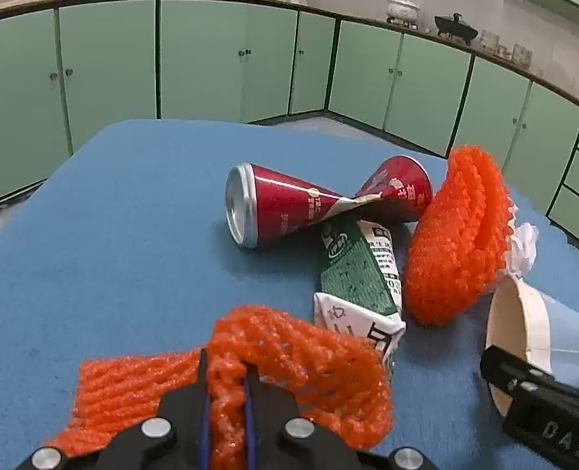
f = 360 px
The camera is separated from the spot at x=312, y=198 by 19.3 centimetres.
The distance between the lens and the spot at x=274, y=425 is 7.6 centimetres.
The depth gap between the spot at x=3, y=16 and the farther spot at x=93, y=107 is 46.7 centimetres.
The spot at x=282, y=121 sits 215.1 centimetres from the camera.
